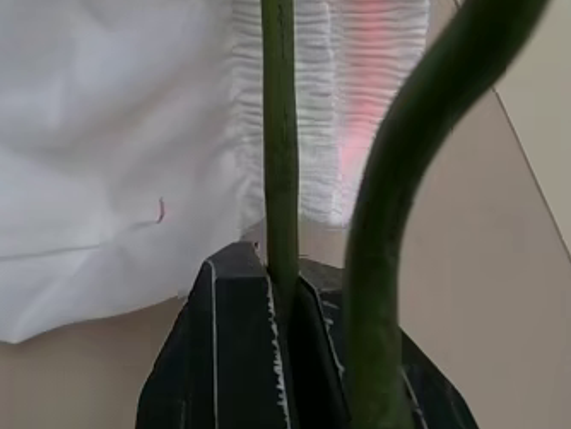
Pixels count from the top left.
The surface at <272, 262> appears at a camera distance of 83 millimeters.
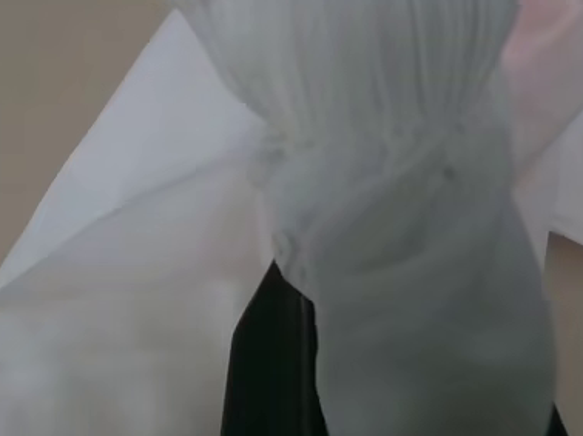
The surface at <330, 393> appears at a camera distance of 62 millimeters.
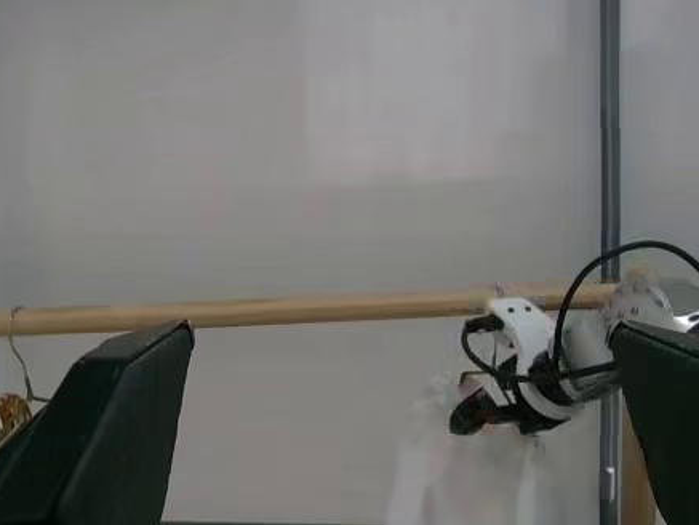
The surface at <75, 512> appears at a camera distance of 62 millimeters.
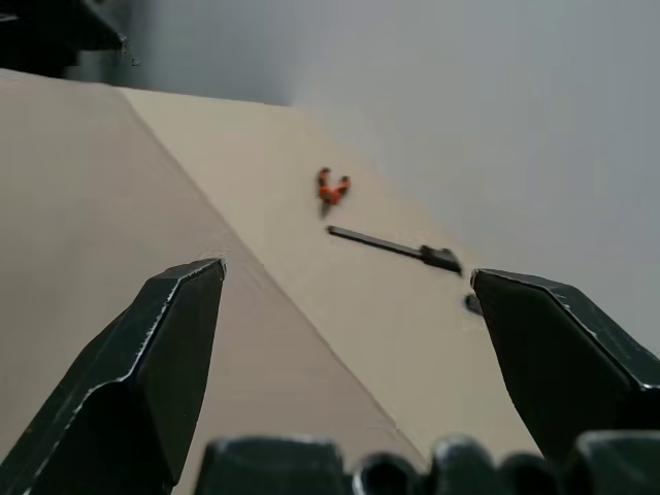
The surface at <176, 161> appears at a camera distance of 614 millimeters.
